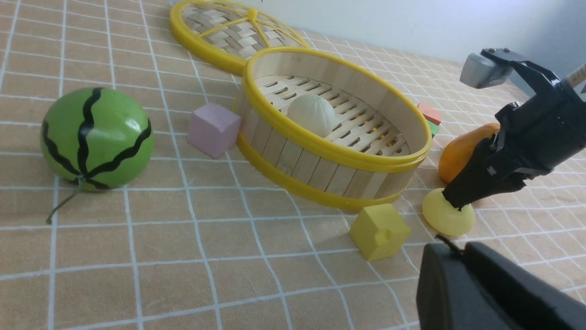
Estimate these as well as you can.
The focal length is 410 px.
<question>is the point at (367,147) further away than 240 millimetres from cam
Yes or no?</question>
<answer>yes</answer>
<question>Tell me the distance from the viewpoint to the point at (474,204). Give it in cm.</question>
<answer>50.3 centimetres or so.</answer>
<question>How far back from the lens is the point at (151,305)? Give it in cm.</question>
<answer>I'd estimate 26.3 centimetres.</answer>
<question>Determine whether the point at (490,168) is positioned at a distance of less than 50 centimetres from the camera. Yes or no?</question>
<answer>yes</answer>
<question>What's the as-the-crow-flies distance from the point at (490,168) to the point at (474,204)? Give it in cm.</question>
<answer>About 14.6 centimetres.</answer>
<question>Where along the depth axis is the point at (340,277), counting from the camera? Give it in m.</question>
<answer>About 0.340 metres from the camera.</answer>
